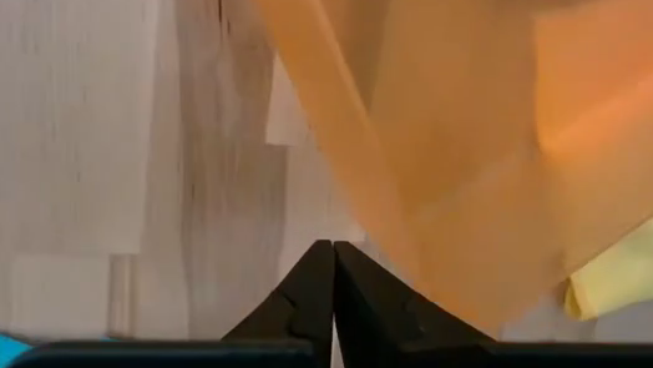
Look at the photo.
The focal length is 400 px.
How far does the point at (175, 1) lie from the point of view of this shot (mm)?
142 mm, roughly.

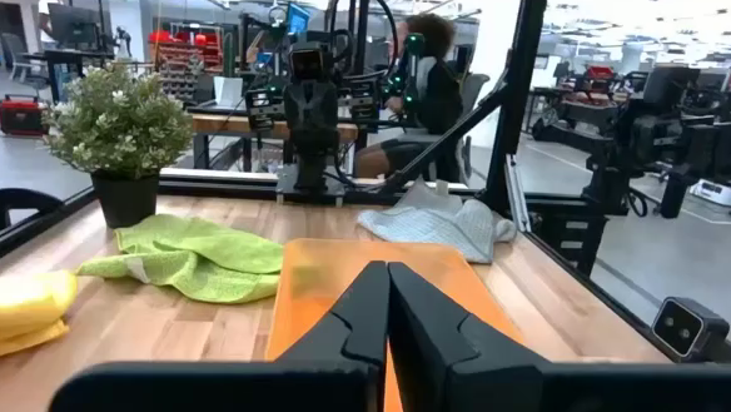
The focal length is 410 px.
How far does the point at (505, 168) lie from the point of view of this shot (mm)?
769 mm, roughly.

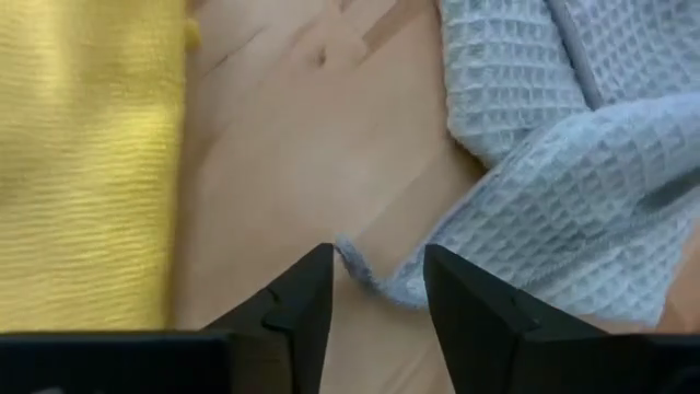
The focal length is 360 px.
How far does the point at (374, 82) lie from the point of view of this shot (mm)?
123 mm, roughly.

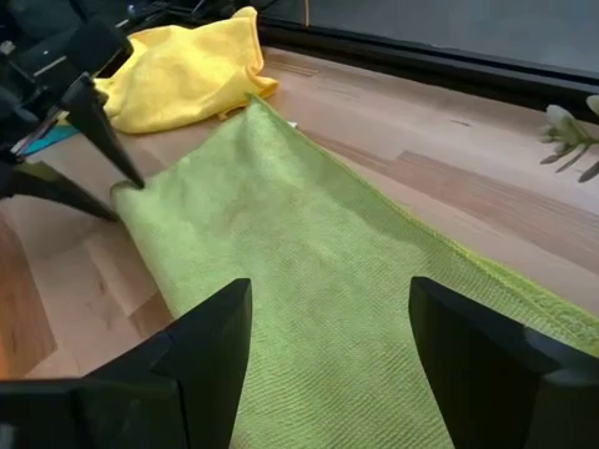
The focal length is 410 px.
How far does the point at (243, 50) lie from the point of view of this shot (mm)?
410 mm, roughly.

